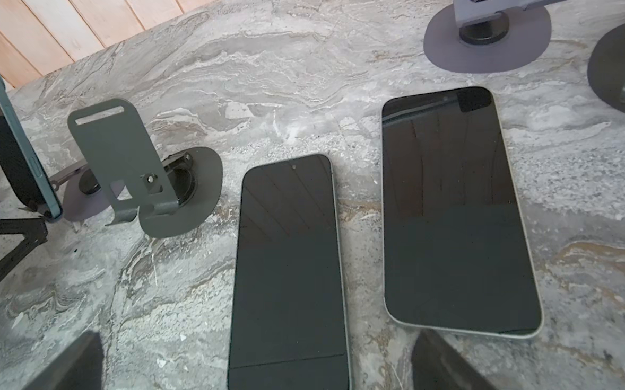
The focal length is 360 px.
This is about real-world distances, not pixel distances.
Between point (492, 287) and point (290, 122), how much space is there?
179 millimetres

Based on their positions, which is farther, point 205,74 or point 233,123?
point 205,74

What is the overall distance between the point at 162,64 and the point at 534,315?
41.3cm

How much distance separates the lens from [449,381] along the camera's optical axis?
3.45 inches

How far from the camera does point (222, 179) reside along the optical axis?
29.2cm

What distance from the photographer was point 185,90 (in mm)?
367

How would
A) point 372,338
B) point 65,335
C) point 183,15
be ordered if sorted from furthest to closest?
1. point 183,15
2. point 65,335
3. point 372,338

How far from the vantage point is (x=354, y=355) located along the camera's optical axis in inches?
8.28

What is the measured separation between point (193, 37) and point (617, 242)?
0.421 metres

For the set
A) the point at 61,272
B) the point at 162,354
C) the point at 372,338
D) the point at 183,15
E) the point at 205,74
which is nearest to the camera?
the point at 372,338

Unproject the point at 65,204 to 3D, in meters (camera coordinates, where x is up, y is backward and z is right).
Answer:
(-0.010, -0.331, -0.251)

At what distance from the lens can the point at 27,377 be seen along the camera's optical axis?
0.829 feet

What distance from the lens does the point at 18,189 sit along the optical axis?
0.883ft

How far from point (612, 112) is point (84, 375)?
28.8 centimetres

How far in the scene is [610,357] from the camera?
0.610 ft

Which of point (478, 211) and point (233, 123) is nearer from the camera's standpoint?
point (478, 211)

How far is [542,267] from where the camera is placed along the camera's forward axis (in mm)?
208

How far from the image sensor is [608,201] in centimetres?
21.4

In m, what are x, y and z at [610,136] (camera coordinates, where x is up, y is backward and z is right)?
(0.034, -0.230, 0.166)

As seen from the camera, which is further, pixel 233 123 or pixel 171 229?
pixel 233 123

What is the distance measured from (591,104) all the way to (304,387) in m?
0.230

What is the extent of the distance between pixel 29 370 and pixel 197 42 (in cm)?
34.5

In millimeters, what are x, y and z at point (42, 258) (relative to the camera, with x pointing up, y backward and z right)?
(-56, -306, -251)
